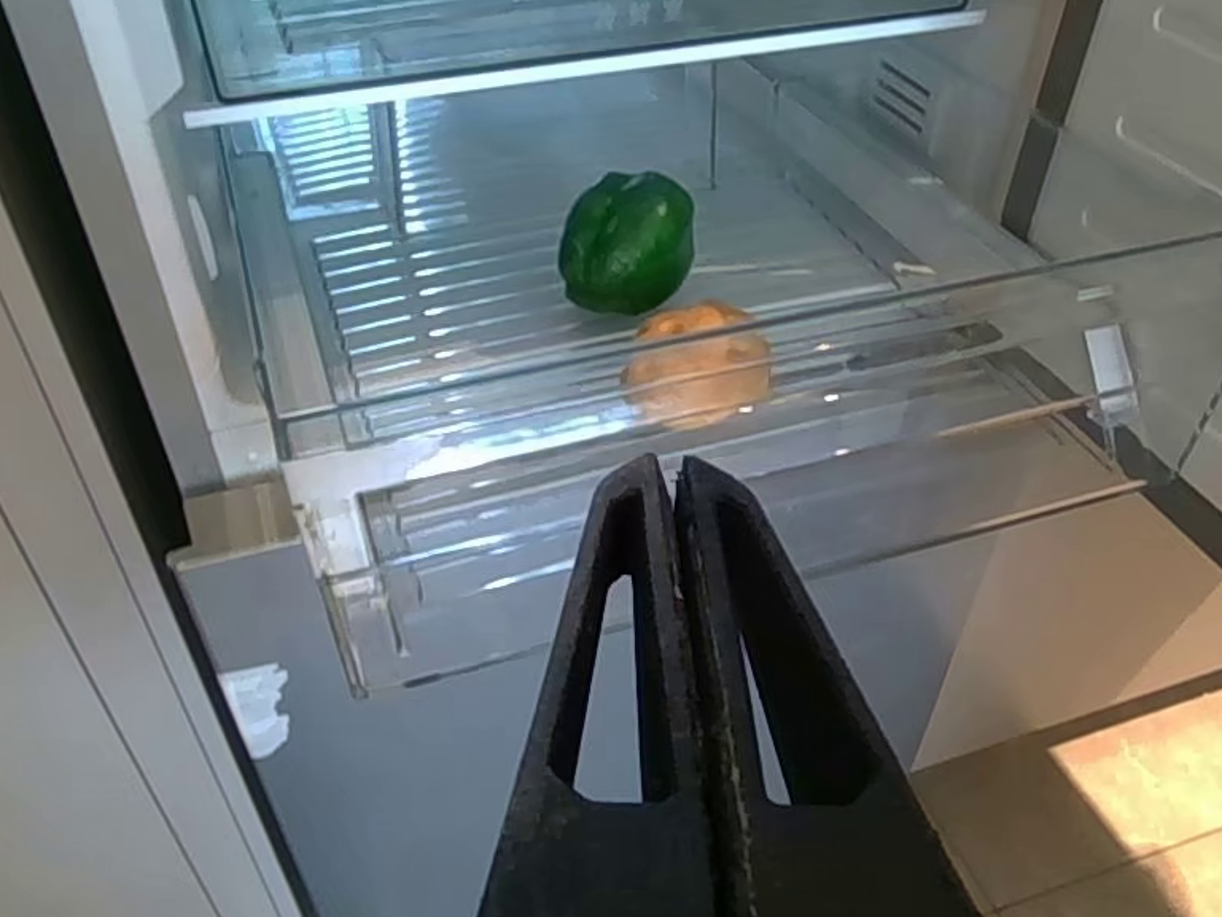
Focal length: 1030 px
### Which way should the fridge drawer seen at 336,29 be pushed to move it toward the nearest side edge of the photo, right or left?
left

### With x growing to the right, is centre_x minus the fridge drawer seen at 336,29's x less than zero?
no

